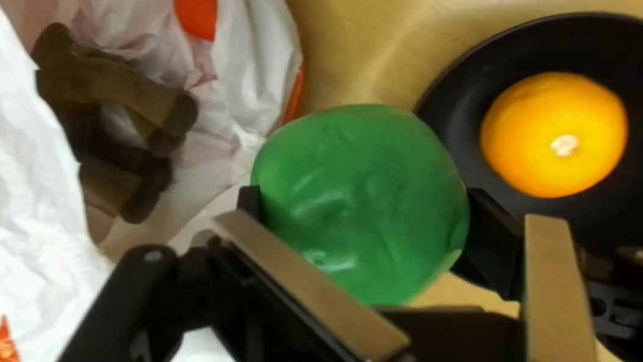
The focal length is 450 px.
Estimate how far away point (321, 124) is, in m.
0.15
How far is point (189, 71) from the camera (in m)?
0.33
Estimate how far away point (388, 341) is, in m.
0.07
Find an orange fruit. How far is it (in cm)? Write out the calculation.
Pixel: (554, 130)
Endpoints: (554, 72), (554, 197)
Span in the image = 197 - 72 = 125 px
Actual span: about 7.4 cm
Distance = focal length * actual span / span in the image = 450 * 7.4 / 125 = 26.6 cm
